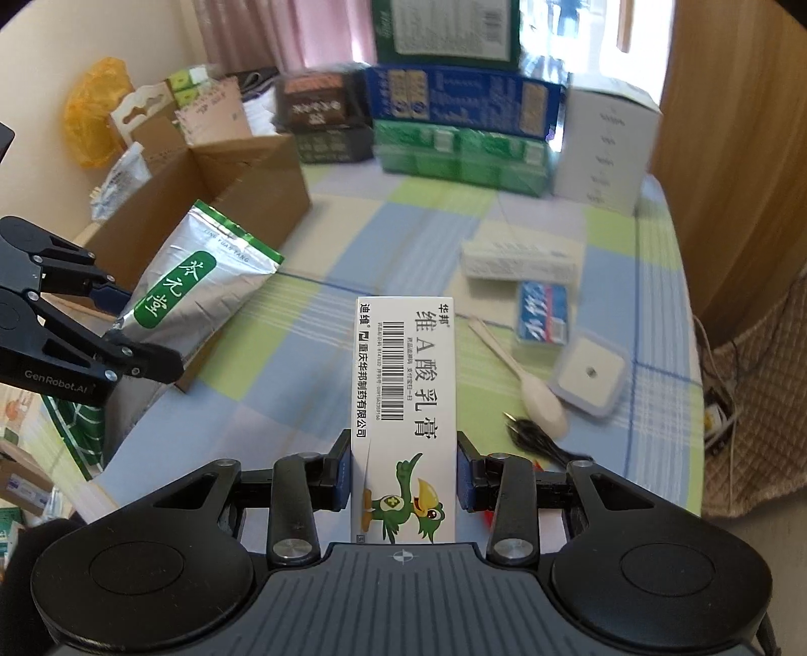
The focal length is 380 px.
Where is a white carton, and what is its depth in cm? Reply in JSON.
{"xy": [404, 370], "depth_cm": 12.1}
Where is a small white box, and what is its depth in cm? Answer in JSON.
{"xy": [492, 260], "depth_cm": 37.6}
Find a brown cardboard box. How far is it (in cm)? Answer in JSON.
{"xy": [253, 180], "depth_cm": 39.5}
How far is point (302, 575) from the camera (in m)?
0.051
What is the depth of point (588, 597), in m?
0.042
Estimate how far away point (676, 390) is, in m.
0.319
